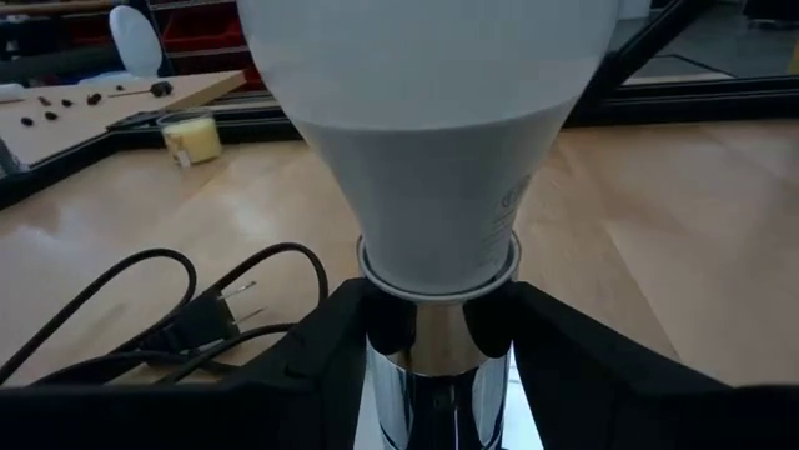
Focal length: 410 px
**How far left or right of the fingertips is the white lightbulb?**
Left: 0.7 cm.

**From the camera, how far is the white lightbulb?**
5.2 cm.

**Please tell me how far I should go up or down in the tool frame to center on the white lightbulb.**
Up: 5.5 cm.

